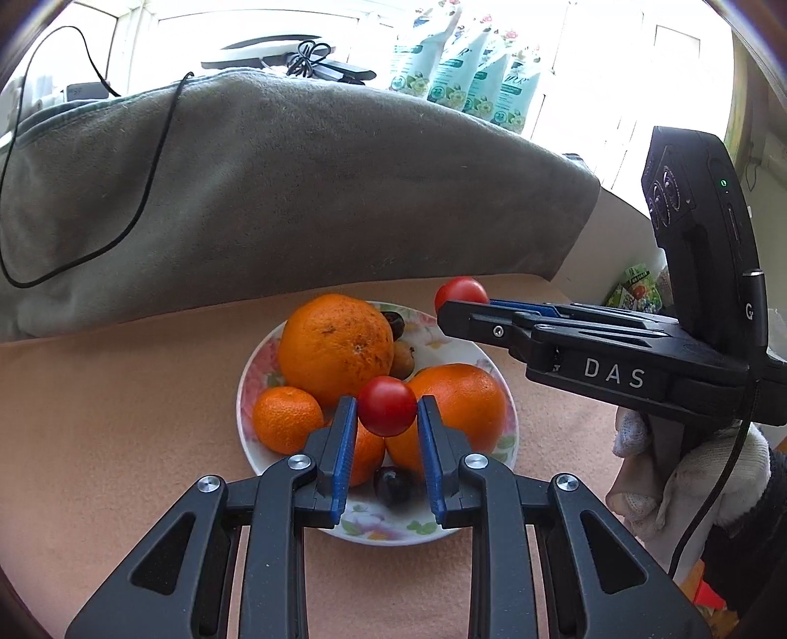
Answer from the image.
Query: In the image, going from the flowered plate @ (x=367, y=522) to the cherry tomato @ (x=386, y=402), is the direction up or down?
Result: up
Query: Is the 0.04 metres opening of the gripper wide enough for the cherry tomato @ (x=386, y=402)? Yes or no?
Result: Yes
